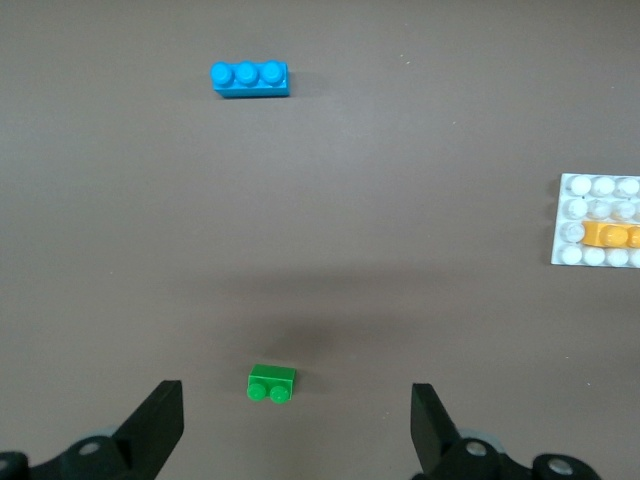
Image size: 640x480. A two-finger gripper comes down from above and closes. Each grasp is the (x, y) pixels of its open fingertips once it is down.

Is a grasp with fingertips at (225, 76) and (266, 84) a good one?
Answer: No

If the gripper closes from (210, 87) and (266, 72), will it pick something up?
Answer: No

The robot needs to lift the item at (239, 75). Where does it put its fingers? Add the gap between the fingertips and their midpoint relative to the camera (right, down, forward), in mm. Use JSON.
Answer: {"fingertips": [[251, 55], [254, 106]], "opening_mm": 64, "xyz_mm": [-92, -212, 501]}

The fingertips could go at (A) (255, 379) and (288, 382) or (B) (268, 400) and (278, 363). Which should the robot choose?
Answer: B

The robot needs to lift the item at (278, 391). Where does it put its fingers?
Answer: [[244, 376], [298, 387]]

